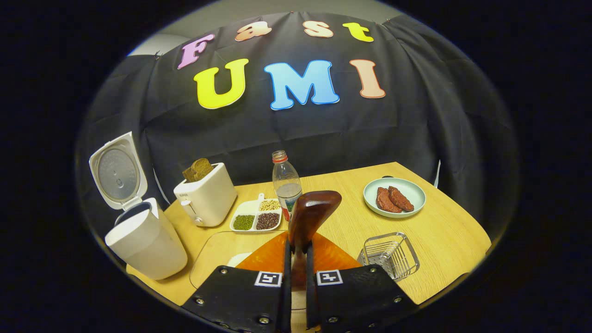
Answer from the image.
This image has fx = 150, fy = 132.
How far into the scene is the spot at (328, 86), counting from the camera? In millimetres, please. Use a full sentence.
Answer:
The range from the camera to the spot at (328, 86) is 622 mm.
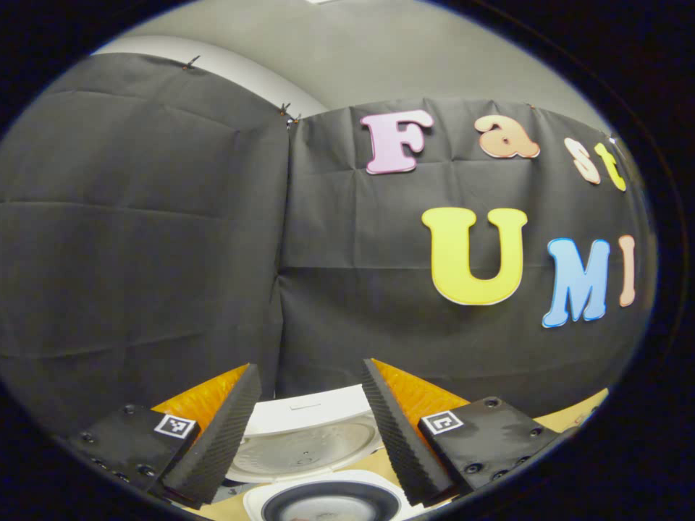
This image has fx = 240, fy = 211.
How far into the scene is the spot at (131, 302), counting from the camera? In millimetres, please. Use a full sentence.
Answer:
The range from the camera to the spot at (131, 302) is 382 mm.
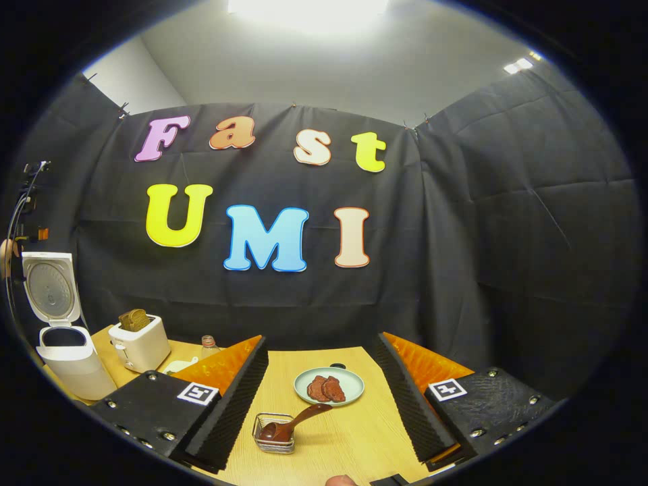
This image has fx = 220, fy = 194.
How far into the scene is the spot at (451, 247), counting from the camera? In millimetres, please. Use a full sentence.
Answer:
The range from the camera to the spot at (451, 247) is 872 mm.
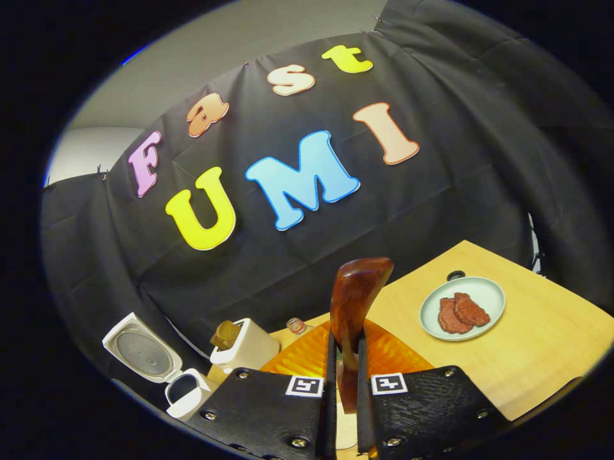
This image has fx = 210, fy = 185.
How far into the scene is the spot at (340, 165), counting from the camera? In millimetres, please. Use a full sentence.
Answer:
The range from the camera to the spot at (340, 165) is 694 mm.
